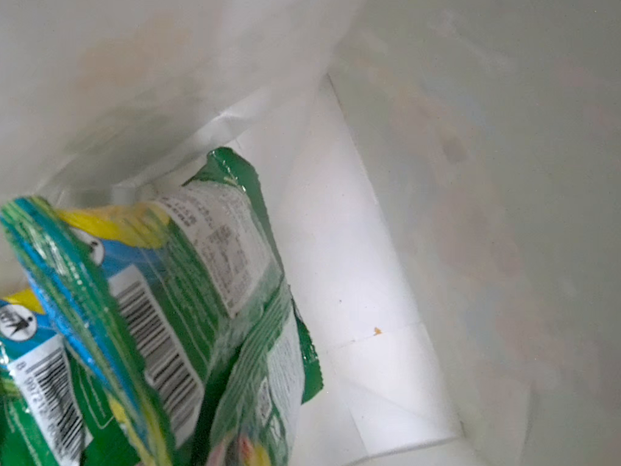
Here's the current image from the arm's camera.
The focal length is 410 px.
From the camera, point (x=412, y=357) is more distant than point (x=187, y=266) by 17 centimeters.
Of point (x=237, y=440) and point (x=75, y=341), the shallower in depth is point (x=75, y=341).
Relative to the camera, point (x=418, y=307) sits at a depth of 25 centimeters.
A string stretched from point (x=237, y=440) to point (x=75, y=341) would measure 5 centimeters.
Measured from the camera, the farther of point (x=56, y=229) and point (x=236, y=446) is point (x=236, y=446).
